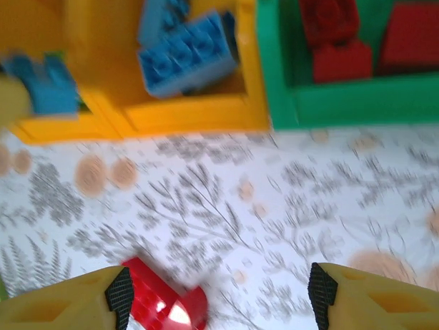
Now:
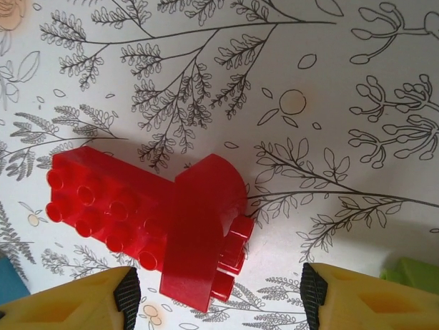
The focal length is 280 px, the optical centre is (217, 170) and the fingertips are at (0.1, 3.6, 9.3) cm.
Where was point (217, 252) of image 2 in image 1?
out of view
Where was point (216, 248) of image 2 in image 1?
out of view
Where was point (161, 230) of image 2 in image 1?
[162, 316]
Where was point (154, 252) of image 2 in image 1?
[155, 327]
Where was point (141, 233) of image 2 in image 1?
[152, 315]
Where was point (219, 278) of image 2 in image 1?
out of view
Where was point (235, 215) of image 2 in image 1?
[199, 319]
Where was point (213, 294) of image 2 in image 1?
out of view
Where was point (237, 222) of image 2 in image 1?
[199, 324]
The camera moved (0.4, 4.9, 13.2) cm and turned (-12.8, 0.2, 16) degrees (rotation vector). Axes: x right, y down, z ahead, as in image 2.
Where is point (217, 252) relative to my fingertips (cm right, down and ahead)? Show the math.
Match in image 1: out of view, so can't triangulate
Depth ≈ 9.0 cm
Right of the camera = (x − centre x) × depth / focal length = (217 − 217) × 9.0 / 280 = 0.0 cm
Down from the camera = (y − centre y) × depth / focal length = (252 − 170) × 9.0 / 280 = 2.6 cm
Offset = (right, down, depth) − fingertips = (0.0, 2.6, 9.0) − (0.1, 3.6, 9.3) = (-0.1, -1.0, -0.3) cm
Between the fingers? maybe
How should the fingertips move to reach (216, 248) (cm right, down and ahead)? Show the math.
Match in image 1: out of view, so can't triangulate
Depth ≈ 8.9 cm
Right of the camera = (x − centre x) × depth / focal length = (216 − 217) × 8.9 / 280 = 0.0 cm
Down from the camera = (y − centre y) × depth / focal length = (248 − 170) × 8.9 / 280 = 2.5 cm
Offset = (right, down, depth) − fingertips = (0.0, 2.5, 8.9) − (0.1, 3.6, 9.3) = (-0.1, -1.1, -0.4) cm
Between the fingers? maybe
